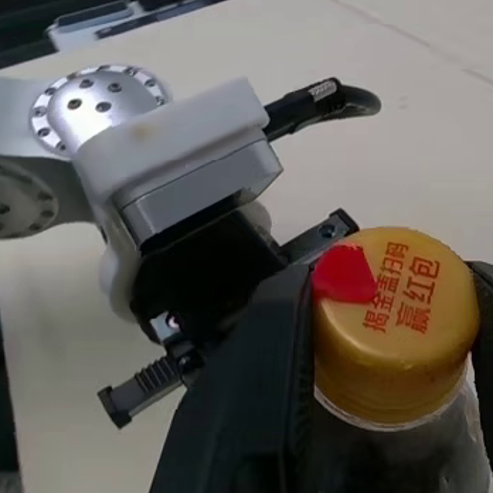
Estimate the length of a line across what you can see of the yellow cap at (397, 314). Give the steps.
True size: about 3.2 cm
Endpoints: (363, 418), (424, 234)
Size in pixels = sqrt((424 - 363)^2 + (418 - 234)^2) = 194 px
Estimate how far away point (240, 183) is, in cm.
14.2
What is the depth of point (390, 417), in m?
0.092
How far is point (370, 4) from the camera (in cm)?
60.9
